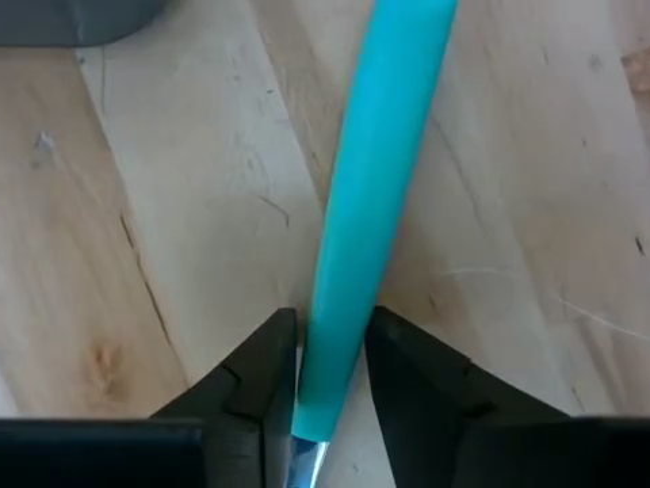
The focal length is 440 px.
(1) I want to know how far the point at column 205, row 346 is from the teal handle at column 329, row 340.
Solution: The point at column 205, row 346 and the teal handle at column 329, row 340 sit about 3.1 centimeters from each other.
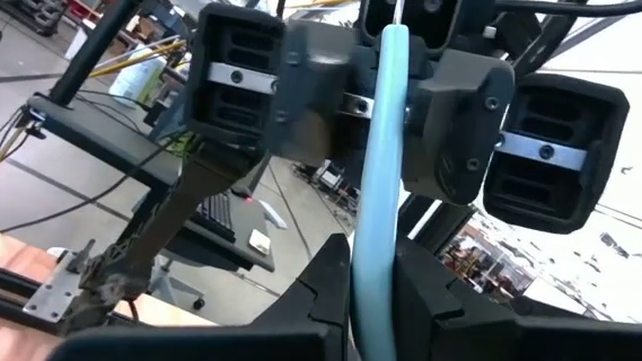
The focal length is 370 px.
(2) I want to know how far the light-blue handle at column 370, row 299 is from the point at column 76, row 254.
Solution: The light-blue handle at column 370, row 299 and the point at column 76, row 254 sit about 78.0 centimeters from each other.
